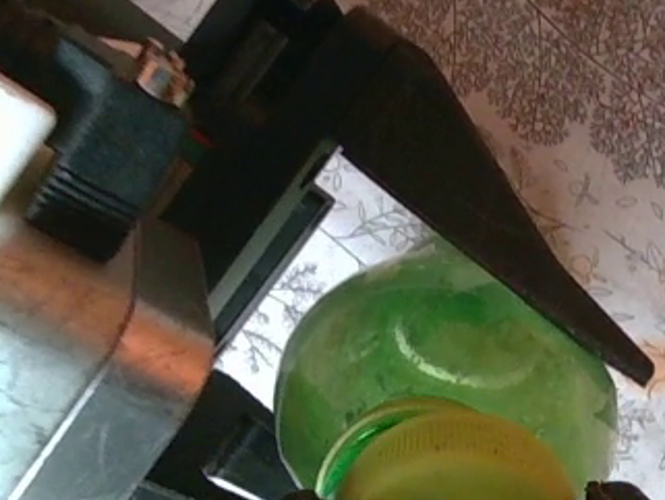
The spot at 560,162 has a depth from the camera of 12.0 in.
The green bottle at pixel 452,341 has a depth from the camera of 5.2 in.
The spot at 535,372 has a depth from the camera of 5.2 in.
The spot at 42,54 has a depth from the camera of 3.1 in.
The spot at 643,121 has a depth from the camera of 11.8 in.
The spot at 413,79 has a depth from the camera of 5.0 in.
